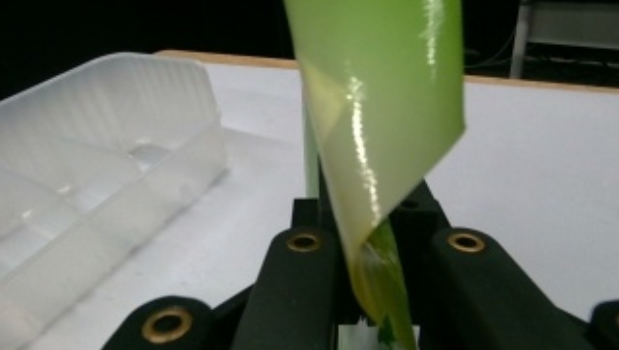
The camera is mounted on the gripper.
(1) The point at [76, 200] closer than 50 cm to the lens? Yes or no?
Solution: yes
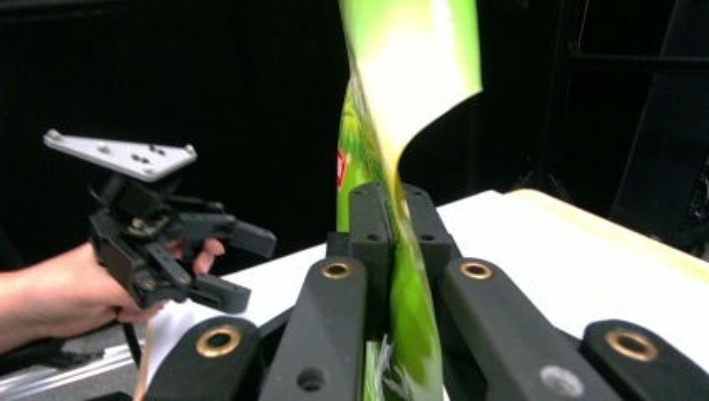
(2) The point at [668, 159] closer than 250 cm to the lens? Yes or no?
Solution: yes
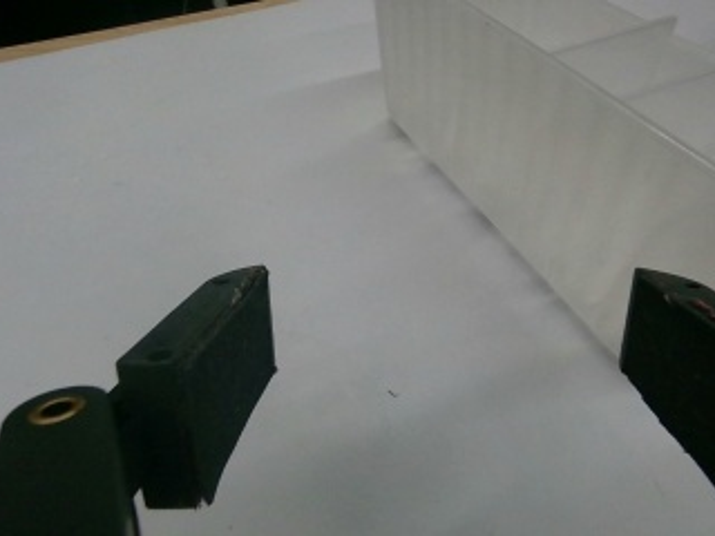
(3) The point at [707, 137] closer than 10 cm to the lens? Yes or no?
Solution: no
